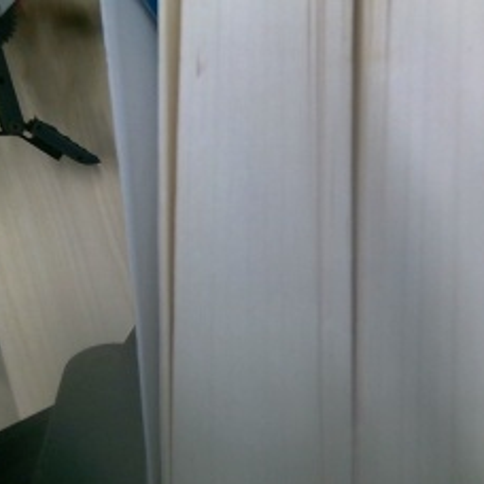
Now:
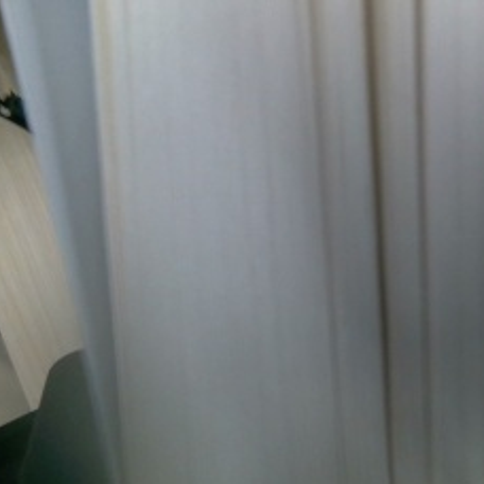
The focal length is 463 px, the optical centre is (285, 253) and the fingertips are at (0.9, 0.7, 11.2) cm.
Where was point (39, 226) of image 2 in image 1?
[47, 243]
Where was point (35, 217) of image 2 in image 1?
[44, 235]
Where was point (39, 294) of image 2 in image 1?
[40, 308]
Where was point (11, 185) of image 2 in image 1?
[25, 203]
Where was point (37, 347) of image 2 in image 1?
[33, 359]
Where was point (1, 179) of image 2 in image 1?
[15, 197]
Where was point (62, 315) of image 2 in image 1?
[60, 331]
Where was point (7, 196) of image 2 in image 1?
[19, 213]
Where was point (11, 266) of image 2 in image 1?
[16, 280]
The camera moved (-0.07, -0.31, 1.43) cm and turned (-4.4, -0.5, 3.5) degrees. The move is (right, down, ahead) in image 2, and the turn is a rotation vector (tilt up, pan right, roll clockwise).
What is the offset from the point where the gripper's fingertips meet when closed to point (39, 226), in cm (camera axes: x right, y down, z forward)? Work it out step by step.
Same point in image 1: (47, 243)
Lens distortion: small
With the camera's turn undone = (47, 243) rotated by (4.4, 0.5, -3.5) degrees = (50, 222)
Parallax in x = 50 − 39 = 11 px
Pixels from centre = 50 − 285 = -235 px
Depth = (focal length × move right − pixels from centre × move ahead) / parallax = (463 × (-0.07) − (-235) × 1.43) / 11 = (-32.41 − (-336.05)) / 11 = 303.64 / 11 = 27.6 cm
Right of the camera ≈ -14.8 cm
Down from the camera ≈ -1.7 cm
From the fingertips = (right, down, depth) − fingertips = (-14.8, -1.7, 27.6) − (0.9, 0.7, 11.2) = (-15.7, -2.4, 16.4) cm
Would closing now pinch that exact spot? no
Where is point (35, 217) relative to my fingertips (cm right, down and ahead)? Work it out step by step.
Same point in image 1: (44, 235)
Lens distortion: small, but the shift is too small to rely on once the turn is undone
Depth ≈ 27.3 cm
Right of the camera ≈ -14.9 cm
Down from the camera ≈ -2.2 cm
From the fingertips = (right, down, depth) − fingertips = (-14.9, -2.2, 27.3) − (0.9, 0.7, 11.2) = (-15.8, -2.9, 16.1) cm
Would closing now pinch that exact spot? no
